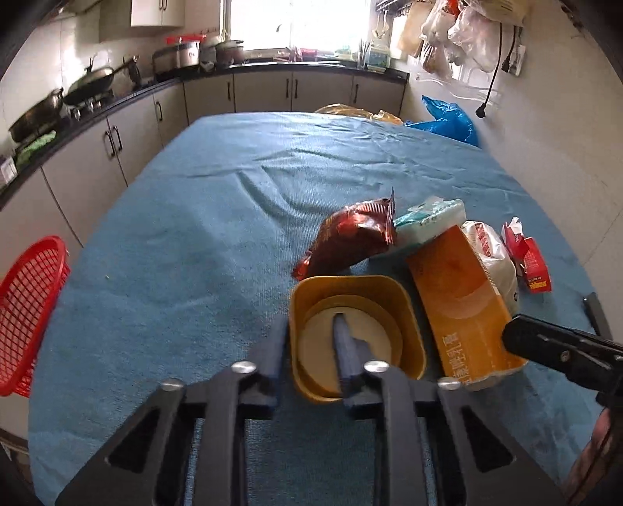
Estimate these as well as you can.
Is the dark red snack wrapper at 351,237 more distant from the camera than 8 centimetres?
Yes

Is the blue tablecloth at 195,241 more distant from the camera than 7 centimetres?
Yes

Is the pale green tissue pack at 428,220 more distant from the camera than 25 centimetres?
No

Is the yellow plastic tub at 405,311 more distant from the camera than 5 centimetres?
Yes

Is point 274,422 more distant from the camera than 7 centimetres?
Yes

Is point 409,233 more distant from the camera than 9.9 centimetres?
Yes

